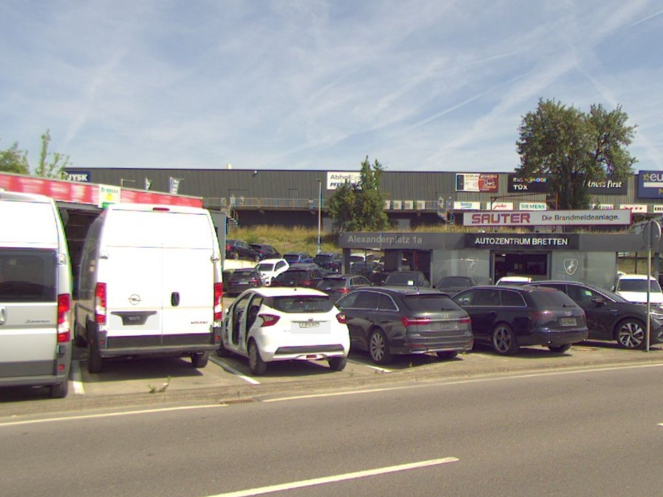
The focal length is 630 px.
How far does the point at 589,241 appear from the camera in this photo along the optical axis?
26.4m

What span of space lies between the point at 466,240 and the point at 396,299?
17.1 m

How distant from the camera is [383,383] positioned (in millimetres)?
9290

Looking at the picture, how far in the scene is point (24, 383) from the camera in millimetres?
9517

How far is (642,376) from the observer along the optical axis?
32.3ft

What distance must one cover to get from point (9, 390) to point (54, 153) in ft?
136

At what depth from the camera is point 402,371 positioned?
33.4 ft

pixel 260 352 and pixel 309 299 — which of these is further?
pixel 309 299

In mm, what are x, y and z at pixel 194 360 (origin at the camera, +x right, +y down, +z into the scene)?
(-2527, 1990, 11753)

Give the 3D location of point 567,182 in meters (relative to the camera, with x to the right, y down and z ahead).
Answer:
(20.82, -5.64, 53.87)

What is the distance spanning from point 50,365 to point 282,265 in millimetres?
33958

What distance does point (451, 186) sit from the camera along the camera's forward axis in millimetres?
74303

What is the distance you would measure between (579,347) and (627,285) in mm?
10346

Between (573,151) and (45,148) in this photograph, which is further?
(573,151)

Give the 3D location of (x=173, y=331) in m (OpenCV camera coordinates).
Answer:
(-2.60, 1.32, 10.54)

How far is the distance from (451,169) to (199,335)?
66.5m

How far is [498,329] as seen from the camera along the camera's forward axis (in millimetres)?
13172

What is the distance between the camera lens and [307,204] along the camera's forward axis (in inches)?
2960

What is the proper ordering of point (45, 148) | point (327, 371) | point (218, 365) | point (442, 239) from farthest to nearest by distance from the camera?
point (45, 148) → point (442, 239) → point (218, 365) → point (327, 371)

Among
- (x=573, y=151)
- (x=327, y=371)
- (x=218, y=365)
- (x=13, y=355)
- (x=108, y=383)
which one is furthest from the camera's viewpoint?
(x=573, y=151)

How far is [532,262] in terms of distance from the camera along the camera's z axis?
36995 mm

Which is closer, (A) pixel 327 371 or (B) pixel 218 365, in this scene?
(A) pixel 327 371

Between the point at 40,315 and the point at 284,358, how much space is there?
4943 millimetres
